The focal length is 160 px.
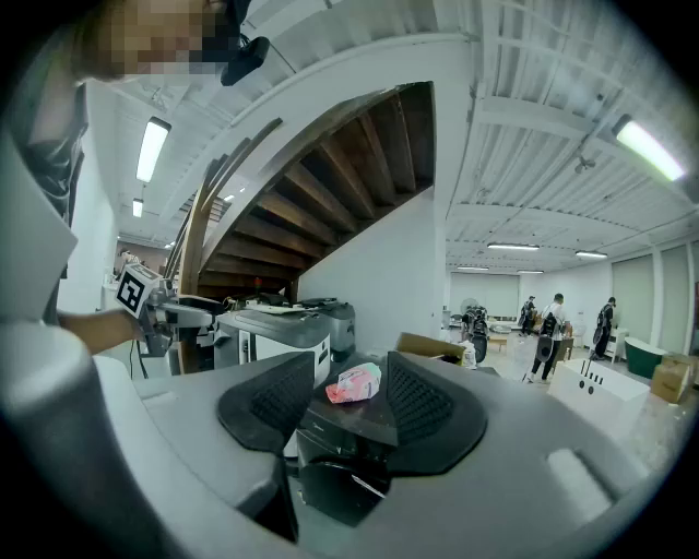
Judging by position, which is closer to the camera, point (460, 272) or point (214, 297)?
point (214, 297)

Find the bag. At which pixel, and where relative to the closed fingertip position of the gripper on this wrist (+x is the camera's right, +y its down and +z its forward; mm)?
[355, 385], offset (27, 352, 419)

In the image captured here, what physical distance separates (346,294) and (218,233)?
1.432m

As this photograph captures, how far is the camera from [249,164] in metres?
1.231

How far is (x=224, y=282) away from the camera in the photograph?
5.060ft

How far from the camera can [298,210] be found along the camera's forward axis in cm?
131.5

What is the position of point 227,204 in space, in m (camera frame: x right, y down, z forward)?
(-1.395, -0.784, 1.554)

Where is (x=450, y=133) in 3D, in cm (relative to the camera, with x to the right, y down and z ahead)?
(68.7, -95.6, 82.1)

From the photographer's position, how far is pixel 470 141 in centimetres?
81.8

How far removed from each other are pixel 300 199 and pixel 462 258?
15.640 ft

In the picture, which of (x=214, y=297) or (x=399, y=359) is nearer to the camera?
(x=399, y=359)

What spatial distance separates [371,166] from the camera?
116.1 cm

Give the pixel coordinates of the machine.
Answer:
(327, 437)

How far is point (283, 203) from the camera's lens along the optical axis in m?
1.156

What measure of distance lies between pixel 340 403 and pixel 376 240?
1.632m

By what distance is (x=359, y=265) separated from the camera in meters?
1.916

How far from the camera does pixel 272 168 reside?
85.6 centimetres

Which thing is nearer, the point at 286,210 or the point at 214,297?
the point at 286,210

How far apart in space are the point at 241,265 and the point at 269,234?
0.532 meters
